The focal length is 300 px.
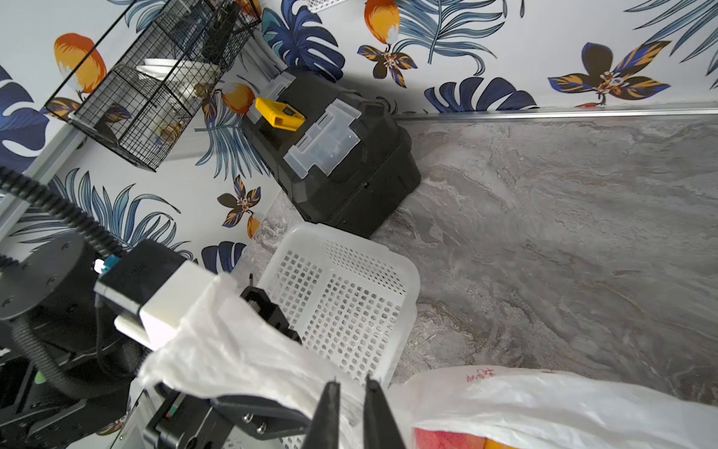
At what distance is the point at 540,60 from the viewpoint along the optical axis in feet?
1.52

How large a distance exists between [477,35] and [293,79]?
1.213 ft

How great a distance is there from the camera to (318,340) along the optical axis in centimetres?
51.0

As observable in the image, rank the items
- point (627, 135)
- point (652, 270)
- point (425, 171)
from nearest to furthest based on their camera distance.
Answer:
point (652, 270) → point (627, 135) → point (425, 171)

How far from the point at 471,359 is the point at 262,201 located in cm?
66.8

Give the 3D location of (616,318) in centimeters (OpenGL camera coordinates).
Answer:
(28.3, -9.7, -33.3)

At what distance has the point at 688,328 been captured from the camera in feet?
0.99

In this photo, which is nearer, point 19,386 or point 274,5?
point 19,386

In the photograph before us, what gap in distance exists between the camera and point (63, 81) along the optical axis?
0.51 meters

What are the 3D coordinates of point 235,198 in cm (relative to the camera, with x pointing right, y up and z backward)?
(-33.1, 6.4, -79.4)

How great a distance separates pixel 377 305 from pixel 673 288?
1.139ft

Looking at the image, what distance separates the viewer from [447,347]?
0.41 meters

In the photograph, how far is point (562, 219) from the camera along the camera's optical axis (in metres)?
0.41

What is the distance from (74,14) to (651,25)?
34.20 inches

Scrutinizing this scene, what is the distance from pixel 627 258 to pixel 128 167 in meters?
0.85

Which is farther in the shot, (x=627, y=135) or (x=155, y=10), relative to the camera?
(x=155, y=10)

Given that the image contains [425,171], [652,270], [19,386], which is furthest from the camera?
[425,171]

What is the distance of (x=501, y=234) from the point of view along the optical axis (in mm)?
444

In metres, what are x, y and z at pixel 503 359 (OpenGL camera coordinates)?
(0.177, -0.155, -0.368)

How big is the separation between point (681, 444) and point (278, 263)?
46.2 centimetres

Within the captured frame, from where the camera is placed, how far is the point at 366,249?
415 mm

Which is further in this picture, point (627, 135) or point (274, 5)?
point (274, 5)

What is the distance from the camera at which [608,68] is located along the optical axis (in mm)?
428
